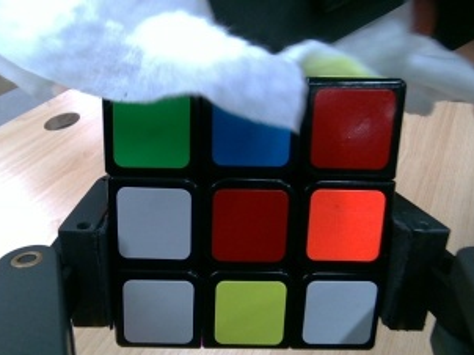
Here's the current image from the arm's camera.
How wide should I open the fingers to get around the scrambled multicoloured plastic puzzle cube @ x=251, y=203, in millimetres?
around 63 mm
